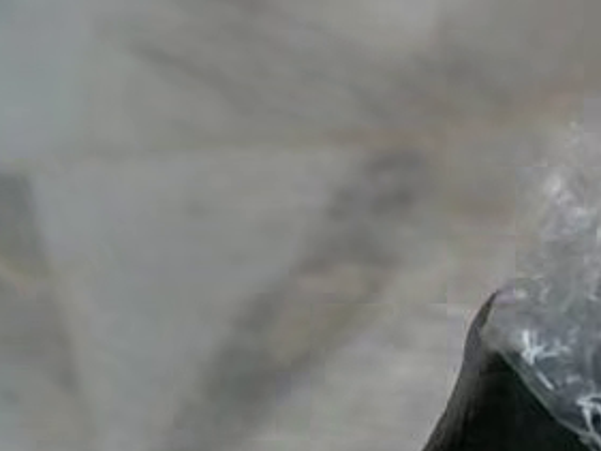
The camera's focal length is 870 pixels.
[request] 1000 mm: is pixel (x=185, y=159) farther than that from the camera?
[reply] no
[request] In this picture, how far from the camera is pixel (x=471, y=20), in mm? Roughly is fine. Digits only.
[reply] 787
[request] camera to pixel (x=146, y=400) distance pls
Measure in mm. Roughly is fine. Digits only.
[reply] 692
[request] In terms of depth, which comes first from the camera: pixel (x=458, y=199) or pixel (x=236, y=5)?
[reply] pixel (x=458, y=199)
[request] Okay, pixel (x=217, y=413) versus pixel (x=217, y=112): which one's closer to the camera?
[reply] pixel (x=217, y=413)
